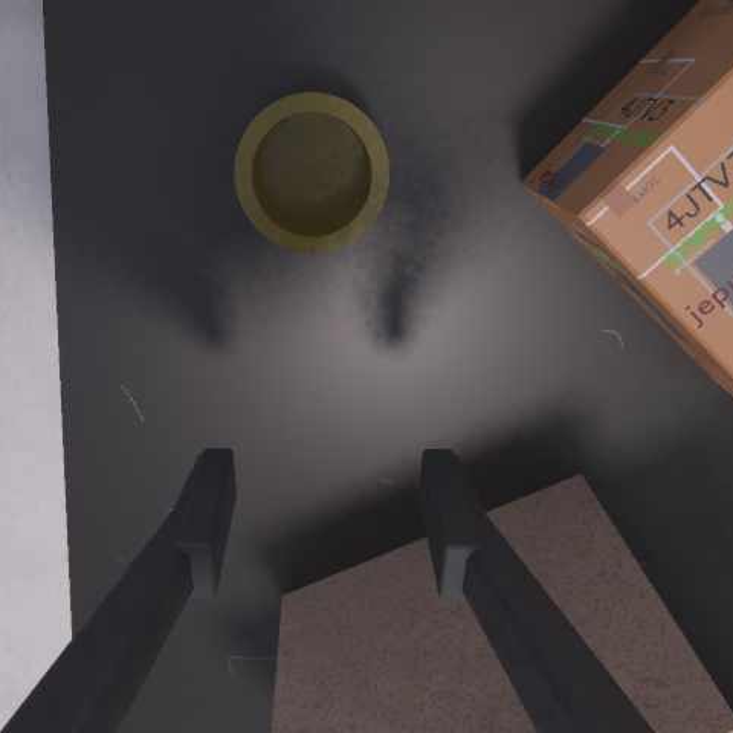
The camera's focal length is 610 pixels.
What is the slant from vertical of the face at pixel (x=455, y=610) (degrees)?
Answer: 0
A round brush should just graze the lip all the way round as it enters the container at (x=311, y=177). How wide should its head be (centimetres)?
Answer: 2.8
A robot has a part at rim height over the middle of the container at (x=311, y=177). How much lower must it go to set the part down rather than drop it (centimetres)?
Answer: 1.3
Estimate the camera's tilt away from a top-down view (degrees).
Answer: 26
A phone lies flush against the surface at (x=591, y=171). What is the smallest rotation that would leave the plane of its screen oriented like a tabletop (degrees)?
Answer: 90
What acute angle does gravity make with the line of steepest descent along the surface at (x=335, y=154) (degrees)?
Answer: 90
